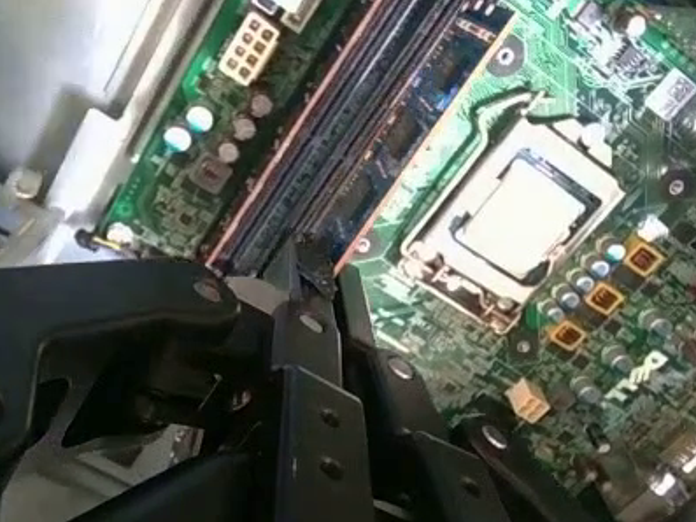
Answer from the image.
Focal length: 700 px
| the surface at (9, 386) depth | 2.7 inches. |
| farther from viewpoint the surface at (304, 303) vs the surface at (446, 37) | The surface at (446, 37). |
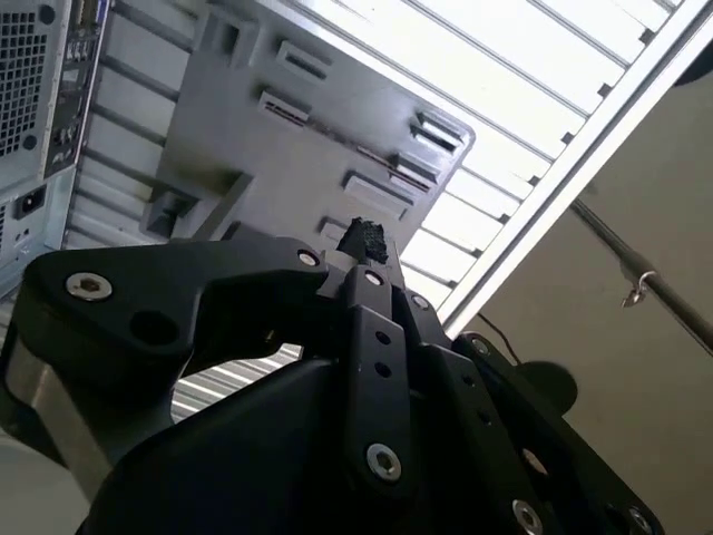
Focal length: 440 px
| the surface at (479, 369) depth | 4.2 inches. |
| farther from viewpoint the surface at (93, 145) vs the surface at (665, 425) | The surface at (665, 425). |
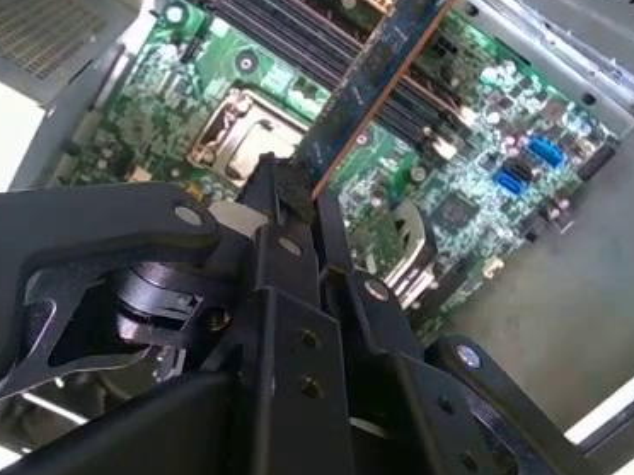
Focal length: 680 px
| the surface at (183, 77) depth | 13.9 inches. |
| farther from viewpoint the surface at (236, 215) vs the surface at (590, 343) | The surface at (590, 343). |
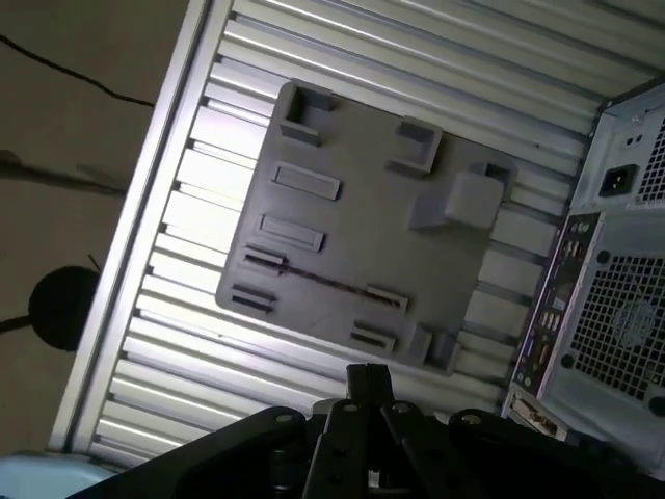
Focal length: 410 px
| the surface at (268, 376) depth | 14.6 inches. |
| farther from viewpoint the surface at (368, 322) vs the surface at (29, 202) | The surface at (29, 202). |
